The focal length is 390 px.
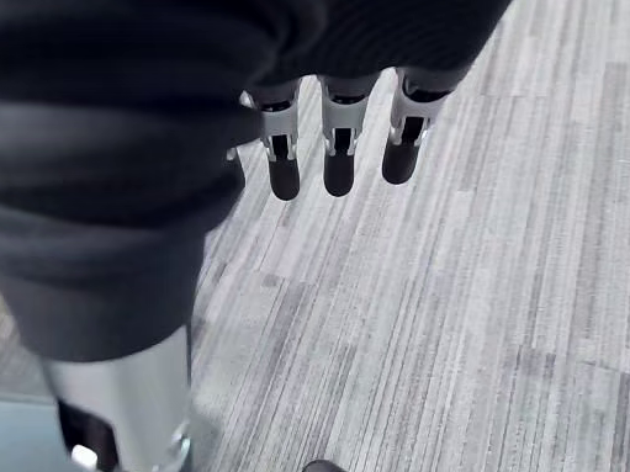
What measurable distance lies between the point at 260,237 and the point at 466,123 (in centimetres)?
45.0

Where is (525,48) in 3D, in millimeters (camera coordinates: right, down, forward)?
(418, -373, 842)

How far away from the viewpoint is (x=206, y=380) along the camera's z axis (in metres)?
0.647

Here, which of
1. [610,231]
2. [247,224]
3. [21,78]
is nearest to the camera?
[21,78]

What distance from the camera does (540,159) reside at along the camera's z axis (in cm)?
71.9

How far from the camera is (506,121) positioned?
0.769m

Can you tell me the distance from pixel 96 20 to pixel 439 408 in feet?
2.027

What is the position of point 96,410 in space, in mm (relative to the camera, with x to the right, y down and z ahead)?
(-35, 28, 59)

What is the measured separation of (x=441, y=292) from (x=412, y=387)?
157mm

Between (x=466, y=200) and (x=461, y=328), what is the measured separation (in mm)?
229

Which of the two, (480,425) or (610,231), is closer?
(480,425)

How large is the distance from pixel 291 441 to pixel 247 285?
277 millimetres

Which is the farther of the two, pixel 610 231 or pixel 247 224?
pixel 247 224

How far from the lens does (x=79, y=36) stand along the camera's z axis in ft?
0.143

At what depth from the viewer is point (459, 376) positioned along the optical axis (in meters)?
0.576

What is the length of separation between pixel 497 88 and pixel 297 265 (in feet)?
1.712

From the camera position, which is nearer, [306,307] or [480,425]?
[480,425]

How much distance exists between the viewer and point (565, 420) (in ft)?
1.738

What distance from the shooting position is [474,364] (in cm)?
58.0

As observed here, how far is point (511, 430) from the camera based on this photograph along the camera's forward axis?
53.4cm

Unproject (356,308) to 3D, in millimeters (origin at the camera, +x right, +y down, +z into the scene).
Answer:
(69, 122, 654)

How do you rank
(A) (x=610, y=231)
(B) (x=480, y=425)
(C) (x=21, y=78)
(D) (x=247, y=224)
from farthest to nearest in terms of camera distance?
(D) (x=247, y=224) → (A) (x=610, y=231) → (B) (x=480, y=425) → (C) (x=21, y=78)

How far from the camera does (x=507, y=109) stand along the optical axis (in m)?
0.781
